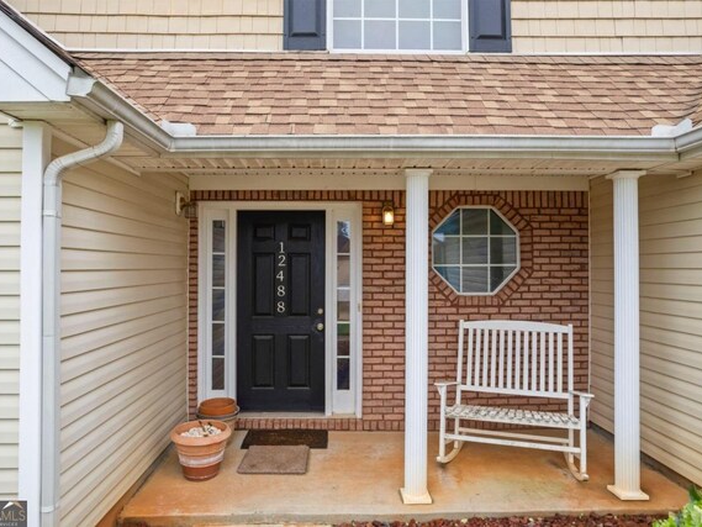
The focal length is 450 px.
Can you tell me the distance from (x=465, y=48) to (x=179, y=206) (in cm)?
314

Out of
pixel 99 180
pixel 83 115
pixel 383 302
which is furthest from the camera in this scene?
pixel 383 302

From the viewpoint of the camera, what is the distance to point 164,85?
11.7 feet

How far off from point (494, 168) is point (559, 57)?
1.82m

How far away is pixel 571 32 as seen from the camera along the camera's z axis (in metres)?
4.37

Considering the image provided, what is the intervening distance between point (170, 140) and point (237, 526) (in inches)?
102

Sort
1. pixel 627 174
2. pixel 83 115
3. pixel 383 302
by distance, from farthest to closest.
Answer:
pixel 383 302 → pixel 627 174 → pixel 83 115

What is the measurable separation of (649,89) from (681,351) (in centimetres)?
213

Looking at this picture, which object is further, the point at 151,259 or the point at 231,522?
the point at 151,259

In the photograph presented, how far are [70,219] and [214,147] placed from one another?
953 millimetres

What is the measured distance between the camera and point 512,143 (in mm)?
2946

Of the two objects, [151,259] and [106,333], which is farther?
[151,259]

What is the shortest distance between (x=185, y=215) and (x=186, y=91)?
1200 mm

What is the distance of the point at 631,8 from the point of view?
4352 millimetres

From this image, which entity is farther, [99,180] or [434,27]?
[434,27]

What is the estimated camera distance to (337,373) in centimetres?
446

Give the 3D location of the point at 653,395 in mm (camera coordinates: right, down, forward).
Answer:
(2480, 1085, 3705)

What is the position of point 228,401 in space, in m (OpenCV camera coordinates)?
(-1.15, 1.30, 4.17)

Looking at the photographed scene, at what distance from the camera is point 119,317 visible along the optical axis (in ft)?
9.86

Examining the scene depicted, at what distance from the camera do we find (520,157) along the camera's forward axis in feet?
9.84

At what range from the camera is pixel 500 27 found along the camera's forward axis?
434 cm

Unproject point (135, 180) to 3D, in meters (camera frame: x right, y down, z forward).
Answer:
(-1.60, -0.61, 3.27)

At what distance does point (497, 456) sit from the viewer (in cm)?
385
